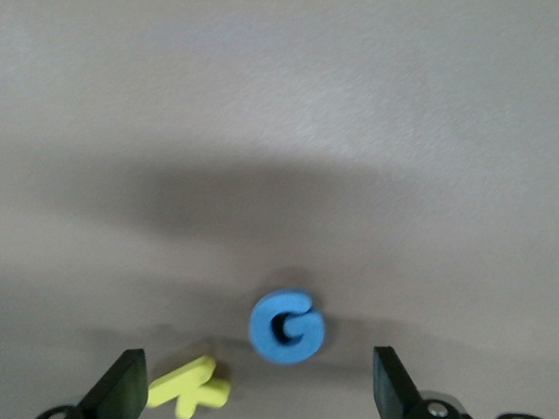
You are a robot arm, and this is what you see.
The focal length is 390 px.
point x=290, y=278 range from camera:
17 cm
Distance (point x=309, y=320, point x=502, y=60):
13 cm
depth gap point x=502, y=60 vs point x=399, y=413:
4 cm
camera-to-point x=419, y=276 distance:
17 cm
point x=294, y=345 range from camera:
17 cm
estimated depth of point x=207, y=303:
17 cm
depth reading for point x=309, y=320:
17 cm
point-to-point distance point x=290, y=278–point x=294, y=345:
3 cm
